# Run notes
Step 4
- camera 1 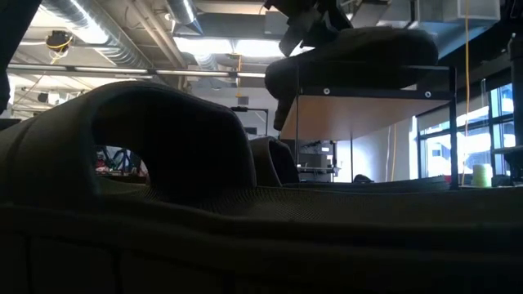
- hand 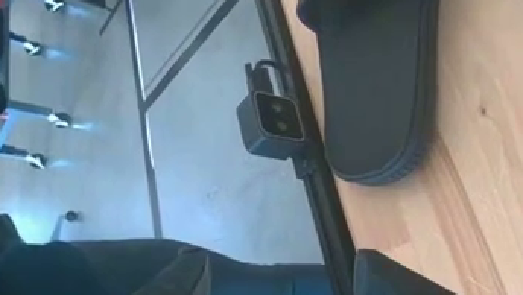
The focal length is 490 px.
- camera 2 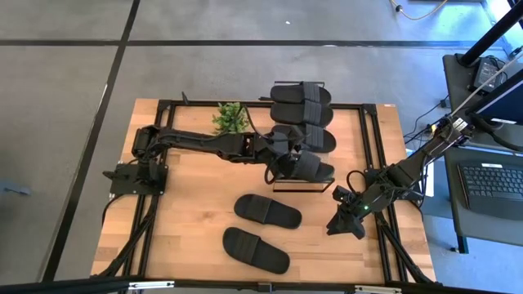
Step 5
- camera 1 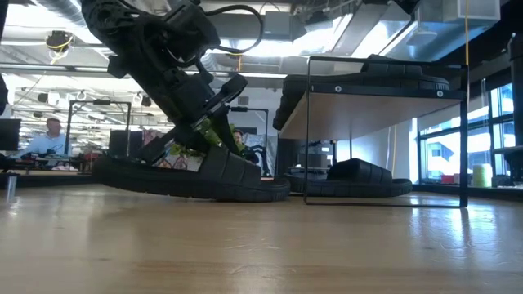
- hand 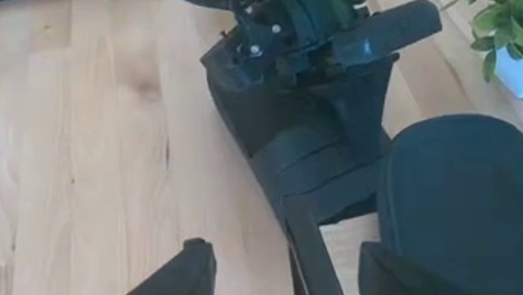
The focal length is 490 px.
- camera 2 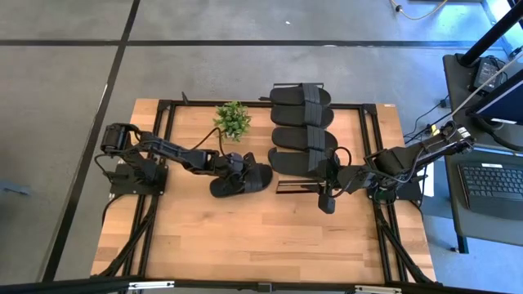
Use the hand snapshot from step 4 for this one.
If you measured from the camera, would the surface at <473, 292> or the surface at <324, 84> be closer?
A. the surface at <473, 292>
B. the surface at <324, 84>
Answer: A
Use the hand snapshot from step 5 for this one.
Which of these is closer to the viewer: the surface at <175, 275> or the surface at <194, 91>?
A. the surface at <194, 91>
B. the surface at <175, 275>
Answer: B
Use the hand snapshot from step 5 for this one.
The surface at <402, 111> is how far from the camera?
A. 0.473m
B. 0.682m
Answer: A
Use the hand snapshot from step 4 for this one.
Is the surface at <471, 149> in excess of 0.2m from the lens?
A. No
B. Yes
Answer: B
